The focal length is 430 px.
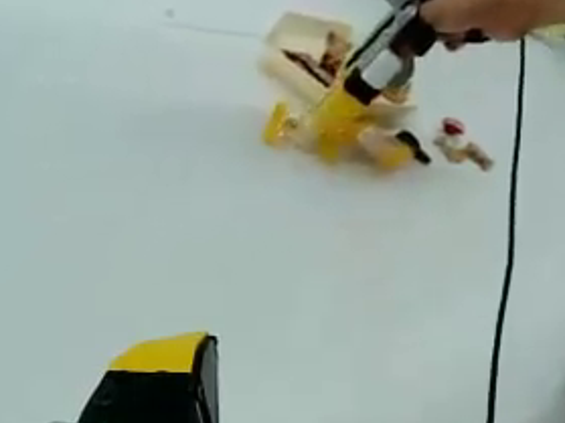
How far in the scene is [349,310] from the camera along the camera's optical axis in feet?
0.973

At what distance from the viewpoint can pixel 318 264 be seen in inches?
12.45

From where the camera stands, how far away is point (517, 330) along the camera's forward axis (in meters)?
0.321

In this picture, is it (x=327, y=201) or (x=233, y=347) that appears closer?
(x=233, y=347)

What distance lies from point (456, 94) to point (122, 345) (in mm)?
598

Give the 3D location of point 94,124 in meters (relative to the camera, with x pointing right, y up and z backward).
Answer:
(-0.162, 0.064, -0.332)

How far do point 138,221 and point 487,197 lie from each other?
0.366 metres

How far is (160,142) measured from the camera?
0.346m

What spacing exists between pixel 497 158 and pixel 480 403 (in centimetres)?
36.3

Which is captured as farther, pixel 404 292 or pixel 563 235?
pixel 563 235

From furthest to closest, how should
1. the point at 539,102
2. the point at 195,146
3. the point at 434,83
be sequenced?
the point at 539,102 > the point at 434,83 > the point at 195,146

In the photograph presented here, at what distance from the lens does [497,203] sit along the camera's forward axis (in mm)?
445

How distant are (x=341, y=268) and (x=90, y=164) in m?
0.205

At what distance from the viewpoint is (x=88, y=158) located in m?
0.307

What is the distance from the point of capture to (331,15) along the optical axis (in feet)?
2.188

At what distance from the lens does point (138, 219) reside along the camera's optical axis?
29.1 centimetres

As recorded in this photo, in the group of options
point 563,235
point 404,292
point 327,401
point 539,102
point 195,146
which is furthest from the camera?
point 539,102

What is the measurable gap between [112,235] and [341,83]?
22.4 centimetres

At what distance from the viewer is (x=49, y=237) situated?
0.837 ft

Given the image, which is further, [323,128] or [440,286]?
[323,128]

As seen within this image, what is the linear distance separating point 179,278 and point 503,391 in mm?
244

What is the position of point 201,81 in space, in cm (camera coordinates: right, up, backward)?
(-8.7, 12.7, -42.0)

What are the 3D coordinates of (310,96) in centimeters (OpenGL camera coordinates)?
(2.9, 12.3, -44.9)
